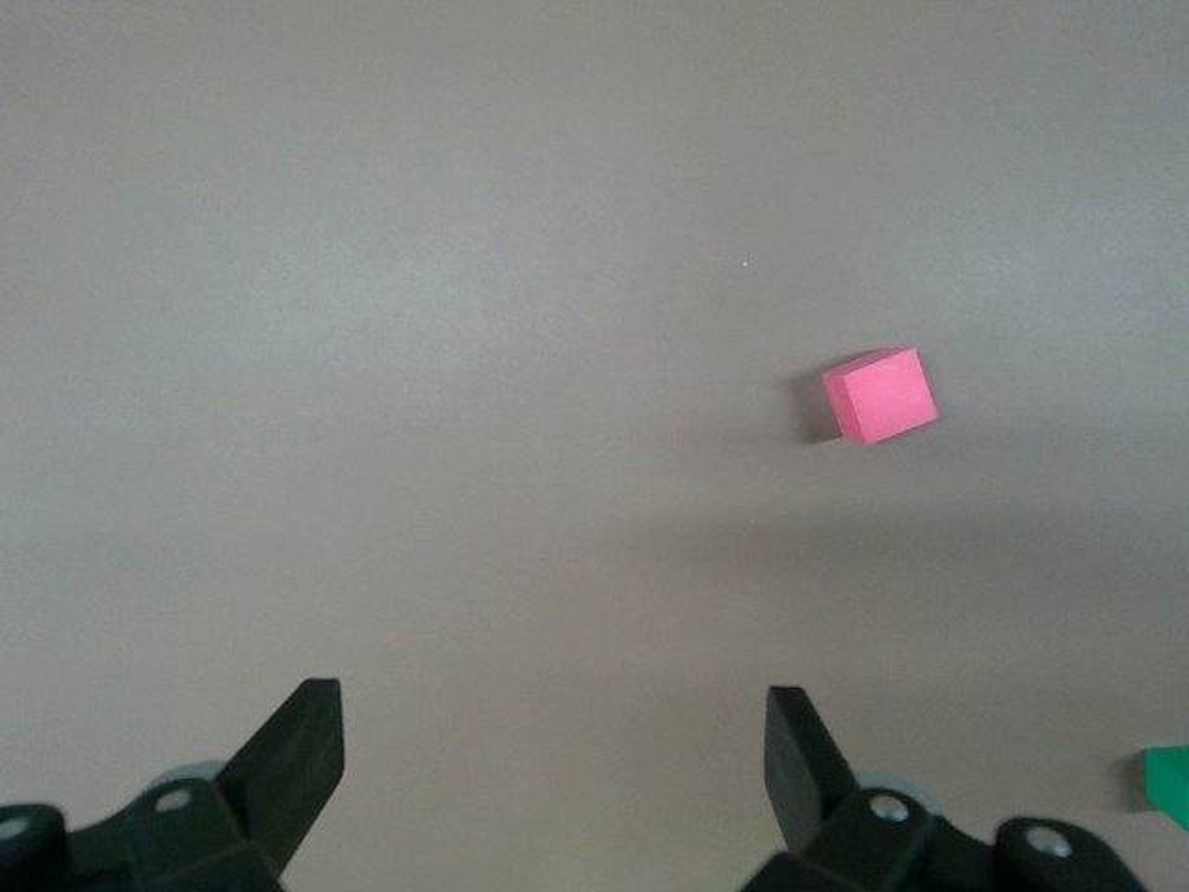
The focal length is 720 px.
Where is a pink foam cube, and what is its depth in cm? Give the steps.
Position in the image: (881, 398)
Opposite edges: (834, 410), (925, 380)
Size in the image = √((925 − 834)² + (410 − 380)²) = 96 px
Physical size ≈ 7.3 cm
Distance = focal length × physical size / size in the image = 720 × 7.3 / 96 = 54.8 cm
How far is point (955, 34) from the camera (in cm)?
57.6
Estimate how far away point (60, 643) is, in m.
0.671
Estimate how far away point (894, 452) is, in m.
0.625
